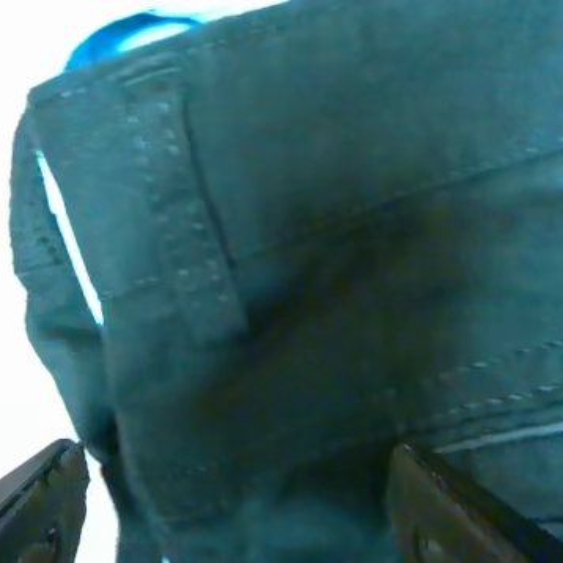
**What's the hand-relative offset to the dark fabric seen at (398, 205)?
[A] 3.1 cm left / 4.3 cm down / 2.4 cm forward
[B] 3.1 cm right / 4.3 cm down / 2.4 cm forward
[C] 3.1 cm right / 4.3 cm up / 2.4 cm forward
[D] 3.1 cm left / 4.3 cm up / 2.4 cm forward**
C

